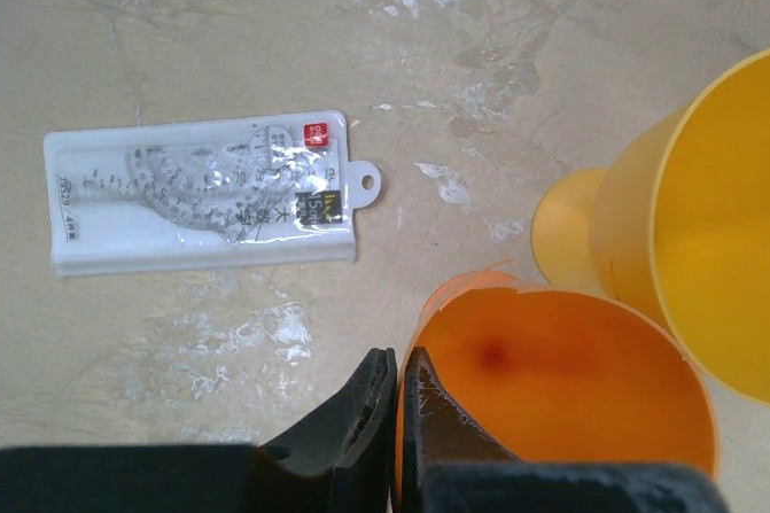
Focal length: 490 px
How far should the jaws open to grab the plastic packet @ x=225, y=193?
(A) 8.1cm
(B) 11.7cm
(A) 8.1cm
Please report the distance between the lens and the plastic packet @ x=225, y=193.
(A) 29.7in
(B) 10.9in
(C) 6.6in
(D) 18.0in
(B) 10.9in
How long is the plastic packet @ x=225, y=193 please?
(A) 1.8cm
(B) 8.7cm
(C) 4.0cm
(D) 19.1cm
(D) 19.1cm
